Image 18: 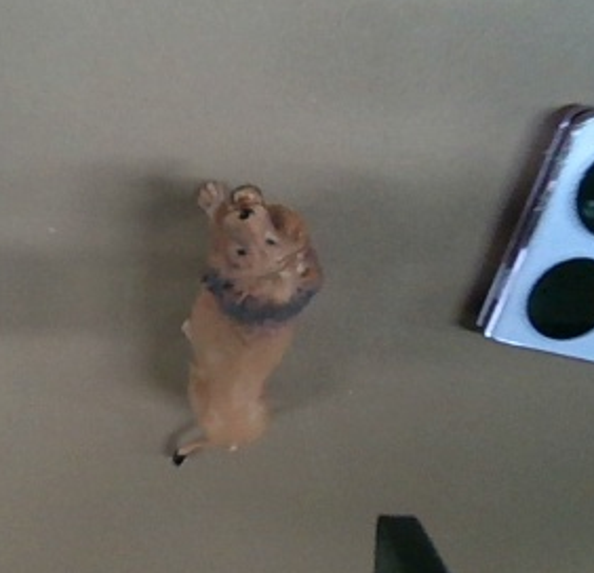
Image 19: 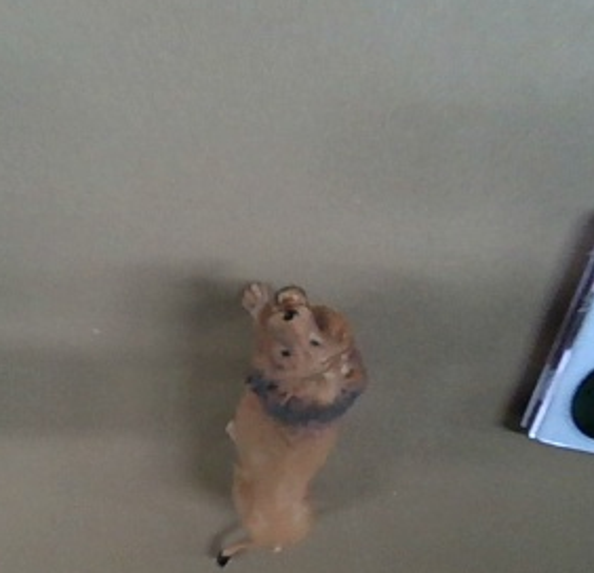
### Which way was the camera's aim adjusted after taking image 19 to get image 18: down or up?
down

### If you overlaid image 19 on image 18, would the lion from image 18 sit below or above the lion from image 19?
above

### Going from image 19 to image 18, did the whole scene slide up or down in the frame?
up

